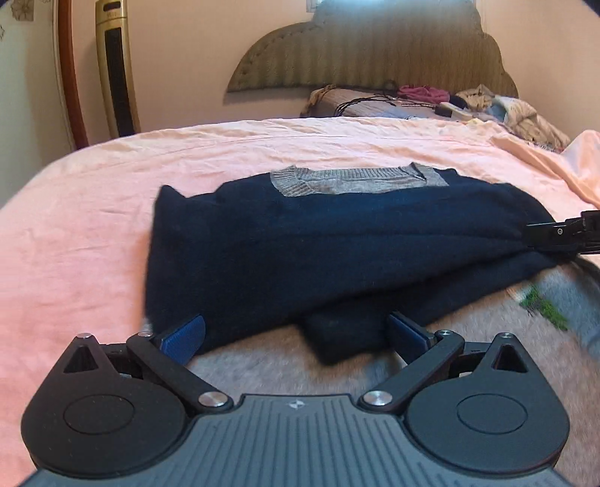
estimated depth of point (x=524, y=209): 0.223 meters
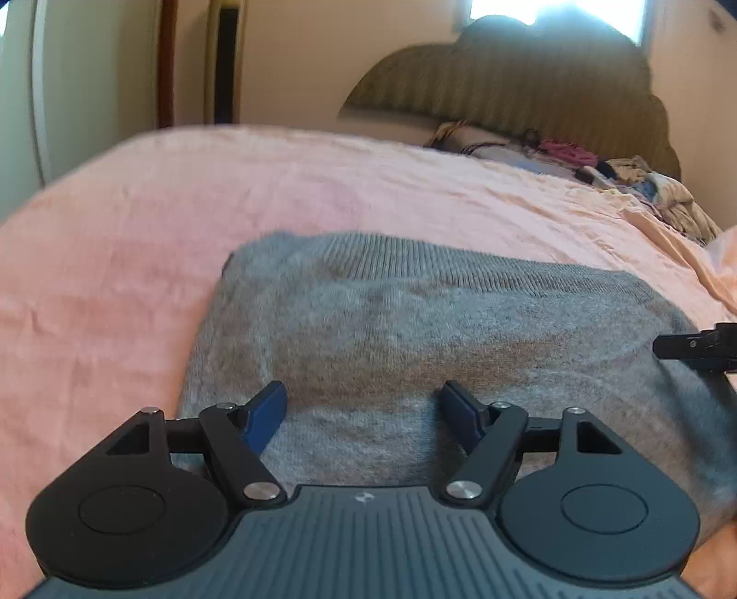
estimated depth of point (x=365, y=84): 1.092 meters
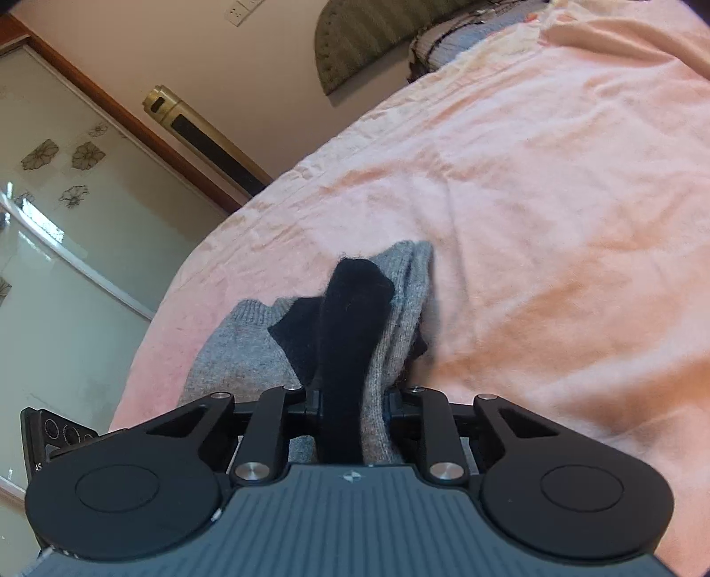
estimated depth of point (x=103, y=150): 1.025 meters
